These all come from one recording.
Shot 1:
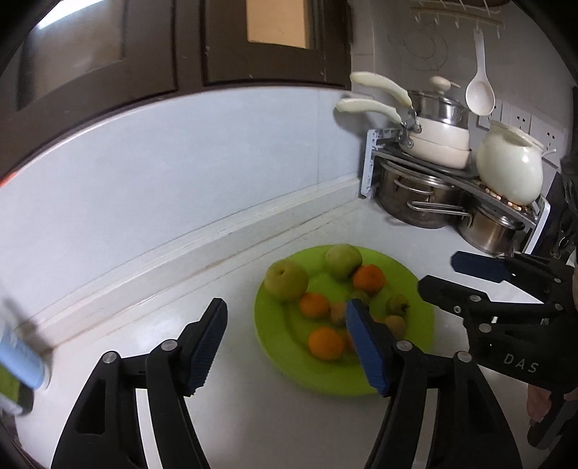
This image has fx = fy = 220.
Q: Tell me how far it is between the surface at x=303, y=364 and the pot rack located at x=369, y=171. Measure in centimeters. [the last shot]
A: 41.8
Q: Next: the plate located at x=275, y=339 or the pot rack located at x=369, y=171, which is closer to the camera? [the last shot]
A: plate
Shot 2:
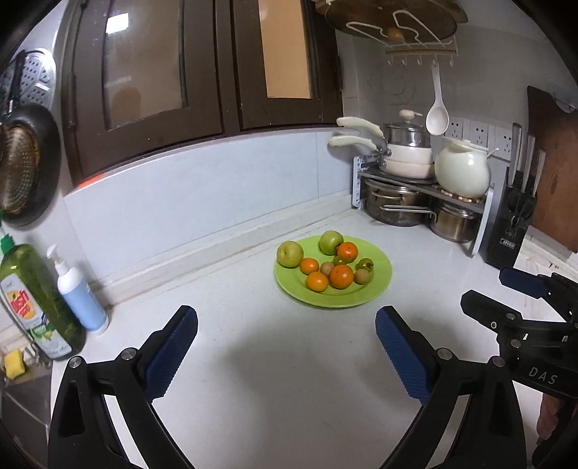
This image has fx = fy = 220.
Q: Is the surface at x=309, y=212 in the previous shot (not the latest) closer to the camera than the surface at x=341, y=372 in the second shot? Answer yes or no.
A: no
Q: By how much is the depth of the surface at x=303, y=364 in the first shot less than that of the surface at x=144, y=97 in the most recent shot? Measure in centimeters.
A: 12.7
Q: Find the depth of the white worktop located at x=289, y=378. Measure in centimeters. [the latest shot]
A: 24.3
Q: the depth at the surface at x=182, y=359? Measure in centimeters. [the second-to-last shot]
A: 6.8
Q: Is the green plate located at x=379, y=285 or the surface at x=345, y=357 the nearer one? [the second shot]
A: surface at x=345, y=357
